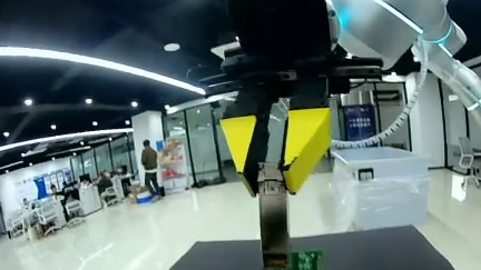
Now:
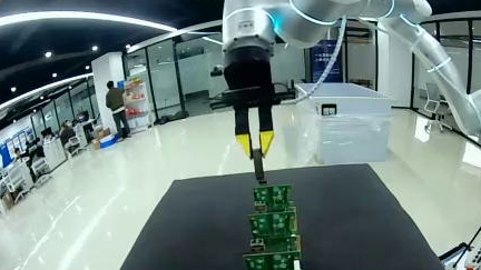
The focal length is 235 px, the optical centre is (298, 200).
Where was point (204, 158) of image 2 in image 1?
[240, 224]
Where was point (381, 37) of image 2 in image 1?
[410, 97]
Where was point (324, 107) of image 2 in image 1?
[361, 172]
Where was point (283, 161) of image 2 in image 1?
[319, 229]
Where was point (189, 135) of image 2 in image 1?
[226, 200]
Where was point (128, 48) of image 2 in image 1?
[167, 109]
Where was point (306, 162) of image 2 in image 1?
[344, 229]
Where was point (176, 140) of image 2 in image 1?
[213, 204]
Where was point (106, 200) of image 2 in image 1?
[136, 254]
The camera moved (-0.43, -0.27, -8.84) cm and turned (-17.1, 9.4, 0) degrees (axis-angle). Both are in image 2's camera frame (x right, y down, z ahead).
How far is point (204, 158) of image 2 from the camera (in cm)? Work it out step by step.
In image 1: (240, 224)
Lens distortion: too large to triangulate
Estimated depth: about 294.5 cm
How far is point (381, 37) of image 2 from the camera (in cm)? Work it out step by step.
In image 1: (410, 97)
Lens distortion: too large to triangulate
Estimated depth: about 425.2 cm
